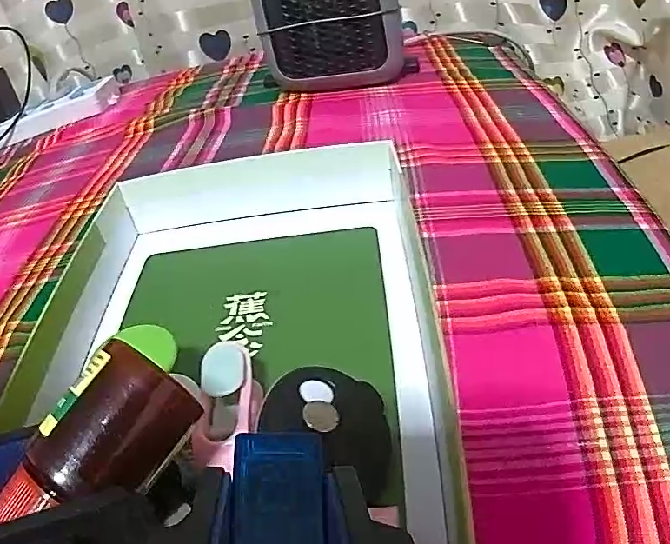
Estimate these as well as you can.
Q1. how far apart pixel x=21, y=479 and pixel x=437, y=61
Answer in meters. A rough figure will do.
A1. 0.49 m.

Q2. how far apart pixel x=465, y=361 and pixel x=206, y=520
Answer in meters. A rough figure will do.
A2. 0.12 m.

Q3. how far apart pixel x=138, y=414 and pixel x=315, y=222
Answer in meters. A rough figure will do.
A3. 0.17 m.

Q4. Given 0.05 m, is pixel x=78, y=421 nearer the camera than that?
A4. No.

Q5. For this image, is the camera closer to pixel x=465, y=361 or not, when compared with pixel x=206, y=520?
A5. No.

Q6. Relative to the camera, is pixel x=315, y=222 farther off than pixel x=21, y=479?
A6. Yes.

